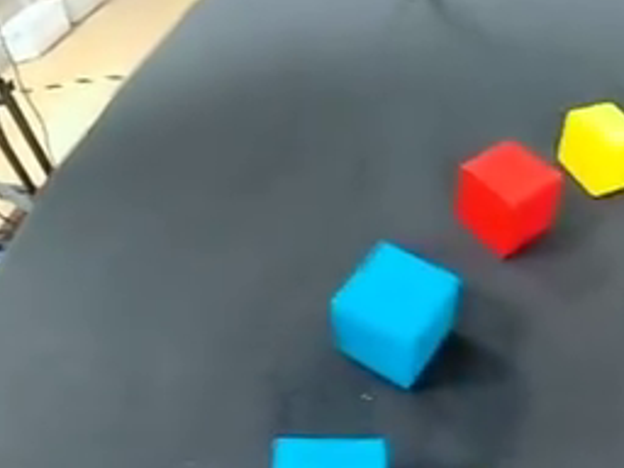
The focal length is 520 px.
camera-to-point (130, 47) distance: 89 in
camera-to-point (223, 86) distance: 12 in
camera-to-point (220, 393) distance: 7 in
camera-to-point (205, 464) distance: 6 in
camera-to-point (135, 59) distance: 85 in
camera-to-point (220, 86) distance: 12 in
point (113, 120) camera distance: 12 in
real distance point (220, 393) to point (223, 86): 8 in
